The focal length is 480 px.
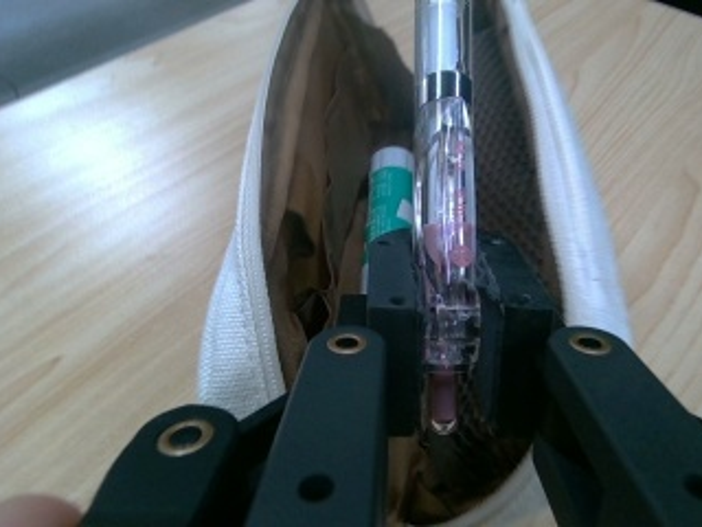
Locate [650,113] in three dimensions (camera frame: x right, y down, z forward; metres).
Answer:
(0.198, -0.099, 0.297)

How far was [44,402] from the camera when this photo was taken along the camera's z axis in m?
0.196

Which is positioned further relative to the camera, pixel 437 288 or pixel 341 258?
pixel 341 258

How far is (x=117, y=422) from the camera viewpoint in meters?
0.190

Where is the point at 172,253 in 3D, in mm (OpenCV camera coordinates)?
(-86, -5, 240)

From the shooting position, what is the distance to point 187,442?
0.062 meters

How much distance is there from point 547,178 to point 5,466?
20.8cm

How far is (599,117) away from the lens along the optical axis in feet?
0.971

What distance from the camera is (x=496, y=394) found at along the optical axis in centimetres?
8.1

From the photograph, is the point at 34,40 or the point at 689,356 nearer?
the point at 689,356

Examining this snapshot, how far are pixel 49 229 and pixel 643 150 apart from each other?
0.335 metres

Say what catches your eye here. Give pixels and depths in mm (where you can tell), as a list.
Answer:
- white pencil case [238, 275]: 87 mm
- green-and-white tube [389, 198]: 219 mm
- clear pen [442, 220]

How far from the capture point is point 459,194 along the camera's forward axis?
0.099 meters

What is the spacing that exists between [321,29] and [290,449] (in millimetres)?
171

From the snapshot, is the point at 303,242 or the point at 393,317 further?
the point at 303,242

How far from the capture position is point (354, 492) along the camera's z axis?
0.165 ft

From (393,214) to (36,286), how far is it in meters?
0.168

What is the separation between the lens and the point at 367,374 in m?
0.069
